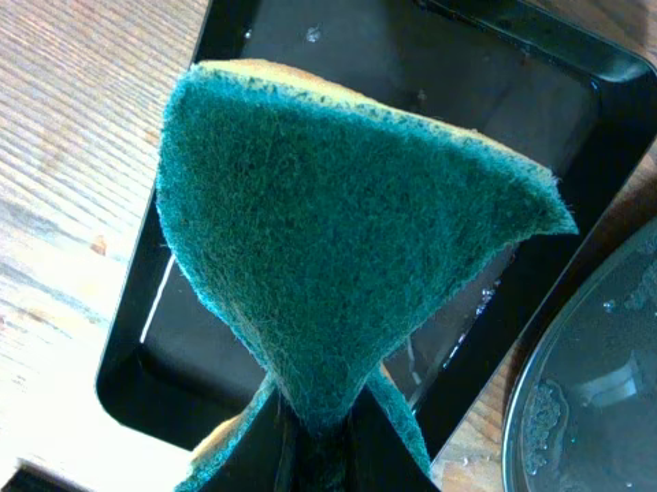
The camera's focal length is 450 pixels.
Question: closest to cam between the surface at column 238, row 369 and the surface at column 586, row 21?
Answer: the surface at column 586, row 21

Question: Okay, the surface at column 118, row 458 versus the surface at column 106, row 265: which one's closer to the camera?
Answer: the surface at column 106, row 265

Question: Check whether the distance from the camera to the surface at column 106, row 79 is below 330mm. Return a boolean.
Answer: true

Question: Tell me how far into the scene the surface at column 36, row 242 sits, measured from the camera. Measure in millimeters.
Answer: 264mm

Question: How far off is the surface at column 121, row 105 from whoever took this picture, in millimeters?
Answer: 236mm

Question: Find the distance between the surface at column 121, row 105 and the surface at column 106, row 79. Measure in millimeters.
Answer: 15mm

